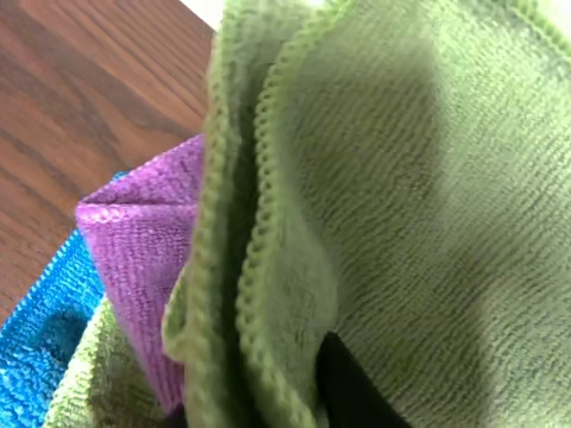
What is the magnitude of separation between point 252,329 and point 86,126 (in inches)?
7.14

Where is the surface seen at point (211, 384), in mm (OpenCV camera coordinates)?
(-12, 28, 64)

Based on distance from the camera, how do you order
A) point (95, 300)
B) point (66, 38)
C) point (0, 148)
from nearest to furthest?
point (95, 300)
point (0, 148)
point (66, 38)

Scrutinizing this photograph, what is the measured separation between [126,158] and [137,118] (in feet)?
0.09

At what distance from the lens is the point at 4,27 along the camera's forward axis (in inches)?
7.82

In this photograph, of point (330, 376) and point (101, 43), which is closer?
point (330, 376)

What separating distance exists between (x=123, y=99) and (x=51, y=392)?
0.16 meters

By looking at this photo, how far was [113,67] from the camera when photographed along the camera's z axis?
219 mm

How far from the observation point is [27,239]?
17.7 centimetres

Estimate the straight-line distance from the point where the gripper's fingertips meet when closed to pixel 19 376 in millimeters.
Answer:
78

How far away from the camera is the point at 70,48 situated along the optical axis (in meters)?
0.21

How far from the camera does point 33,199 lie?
182mm

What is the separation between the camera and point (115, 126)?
209mm

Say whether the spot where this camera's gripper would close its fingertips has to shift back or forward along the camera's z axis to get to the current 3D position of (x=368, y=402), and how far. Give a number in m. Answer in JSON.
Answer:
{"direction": "back", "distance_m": 0.034}

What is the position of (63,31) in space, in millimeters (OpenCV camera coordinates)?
(-124, -102, 212)

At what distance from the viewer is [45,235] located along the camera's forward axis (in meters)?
0.18

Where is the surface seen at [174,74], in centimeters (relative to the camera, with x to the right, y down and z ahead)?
(-6.8, -8.5, 23.5)

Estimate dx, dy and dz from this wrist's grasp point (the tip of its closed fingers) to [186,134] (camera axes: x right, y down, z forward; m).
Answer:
(-0.057, -0.080, 0.131)

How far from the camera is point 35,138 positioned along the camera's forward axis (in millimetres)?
190

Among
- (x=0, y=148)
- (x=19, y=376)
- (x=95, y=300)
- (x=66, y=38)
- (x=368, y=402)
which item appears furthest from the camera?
(x=66, y=38)

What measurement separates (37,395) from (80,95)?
0.512ft

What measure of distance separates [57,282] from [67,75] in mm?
126

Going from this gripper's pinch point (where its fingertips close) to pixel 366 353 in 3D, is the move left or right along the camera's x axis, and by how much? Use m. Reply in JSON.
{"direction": "right", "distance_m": 0.026}

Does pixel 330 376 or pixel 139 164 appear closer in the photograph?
pixel 330 376

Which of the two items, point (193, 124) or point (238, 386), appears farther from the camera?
point (193, 124)

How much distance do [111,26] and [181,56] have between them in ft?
0.14

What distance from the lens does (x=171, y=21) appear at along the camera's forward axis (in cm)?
24.5
